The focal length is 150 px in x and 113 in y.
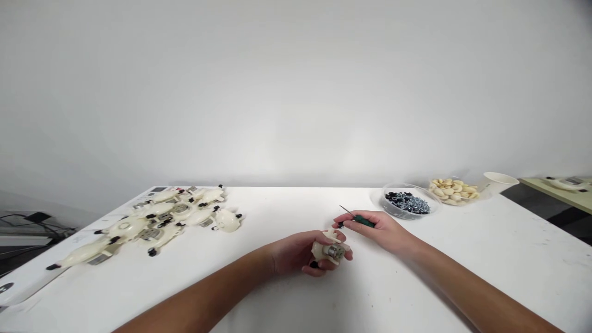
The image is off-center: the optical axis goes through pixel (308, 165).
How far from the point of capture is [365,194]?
476mm

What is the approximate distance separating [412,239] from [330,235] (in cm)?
14.2

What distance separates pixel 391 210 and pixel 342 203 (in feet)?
0.43

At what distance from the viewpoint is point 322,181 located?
592 mm

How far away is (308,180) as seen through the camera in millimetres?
585

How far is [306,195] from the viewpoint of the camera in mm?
469

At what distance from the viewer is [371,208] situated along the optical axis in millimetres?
423

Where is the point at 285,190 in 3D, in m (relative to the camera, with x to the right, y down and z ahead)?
(-0.079, 0.116, 0.500)

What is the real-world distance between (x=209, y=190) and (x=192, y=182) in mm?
245

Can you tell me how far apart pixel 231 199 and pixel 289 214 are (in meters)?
0.21

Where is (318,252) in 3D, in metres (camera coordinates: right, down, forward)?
(0.017, 0.205, 0.255)

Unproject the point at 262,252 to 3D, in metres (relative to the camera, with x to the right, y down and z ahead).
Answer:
(-0.080, 0.206, 0.258)

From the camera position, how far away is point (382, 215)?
27.9cm

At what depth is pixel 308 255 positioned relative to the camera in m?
0.27

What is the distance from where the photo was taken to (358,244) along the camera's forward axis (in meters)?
0.33

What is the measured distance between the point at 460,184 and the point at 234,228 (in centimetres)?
66.0

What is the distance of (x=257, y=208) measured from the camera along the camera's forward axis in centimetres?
42.7
